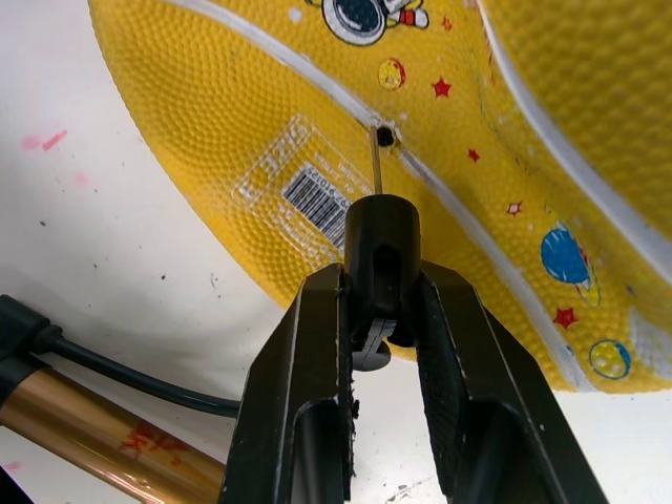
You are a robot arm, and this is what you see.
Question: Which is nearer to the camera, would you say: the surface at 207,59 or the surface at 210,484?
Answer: The surface at 207,59

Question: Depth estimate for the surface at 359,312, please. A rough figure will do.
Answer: 9 centimetres

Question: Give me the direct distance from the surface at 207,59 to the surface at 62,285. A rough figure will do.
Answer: 14 centimetres

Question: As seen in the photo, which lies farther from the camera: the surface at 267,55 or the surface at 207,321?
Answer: The surface at 207,321

